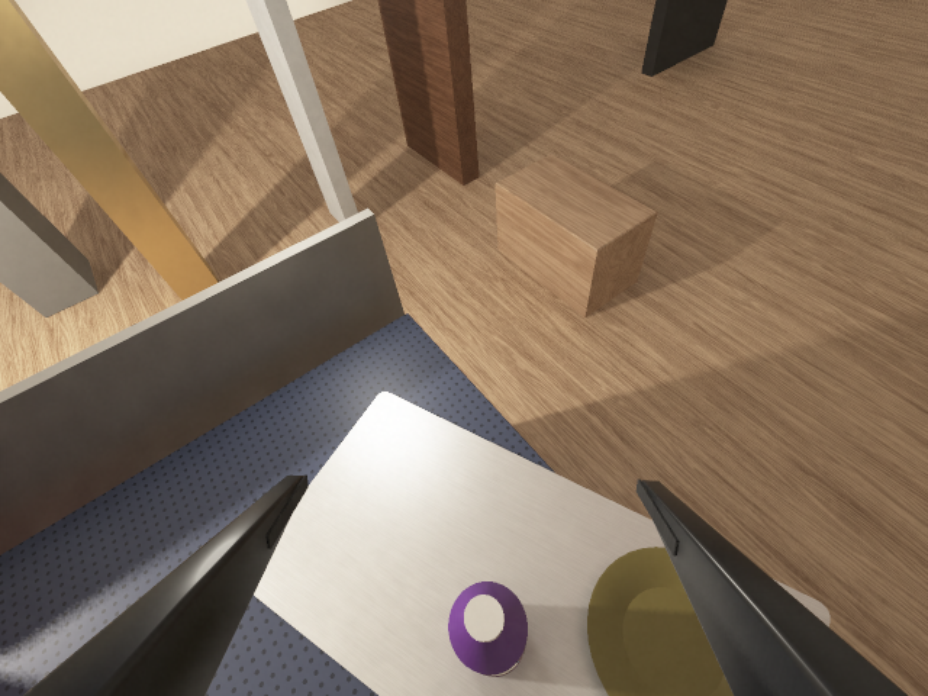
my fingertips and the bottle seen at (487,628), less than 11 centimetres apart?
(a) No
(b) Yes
(a)
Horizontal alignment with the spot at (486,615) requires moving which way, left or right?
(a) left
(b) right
(b)
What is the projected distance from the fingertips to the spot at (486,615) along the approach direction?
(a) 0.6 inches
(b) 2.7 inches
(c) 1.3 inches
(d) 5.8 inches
(d)
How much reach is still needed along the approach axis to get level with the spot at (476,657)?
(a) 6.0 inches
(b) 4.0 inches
(a)
